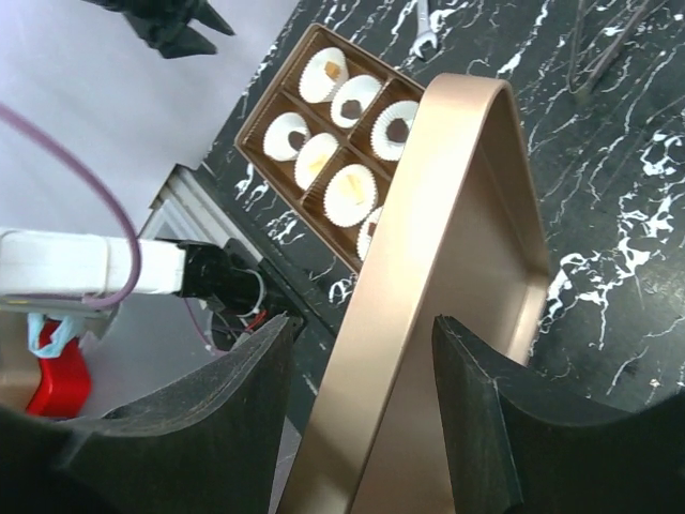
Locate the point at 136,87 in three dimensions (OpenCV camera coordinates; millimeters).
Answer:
(-303, -250, 702)

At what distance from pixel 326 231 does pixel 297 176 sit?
0.363 feet

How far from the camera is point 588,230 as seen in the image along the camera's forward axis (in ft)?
1.391

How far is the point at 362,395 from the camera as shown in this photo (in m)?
0.117

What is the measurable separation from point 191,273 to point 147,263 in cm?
5.0

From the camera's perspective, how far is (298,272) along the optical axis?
622 mm

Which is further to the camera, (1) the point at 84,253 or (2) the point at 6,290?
(1) the point at 84,253

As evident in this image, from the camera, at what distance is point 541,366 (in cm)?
42.6

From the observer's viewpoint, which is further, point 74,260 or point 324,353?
point 324,353

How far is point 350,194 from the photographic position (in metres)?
0.561

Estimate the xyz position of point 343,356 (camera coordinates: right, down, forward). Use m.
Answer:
(0.000, 0.026, 0.123)

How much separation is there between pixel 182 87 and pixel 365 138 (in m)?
0.353

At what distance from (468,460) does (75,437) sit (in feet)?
0.248

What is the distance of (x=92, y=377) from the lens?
85.7 centimetres

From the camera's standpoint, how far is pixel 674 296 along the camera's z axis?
0.374 meters

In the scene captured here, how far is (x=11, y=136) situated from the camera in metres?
0.648
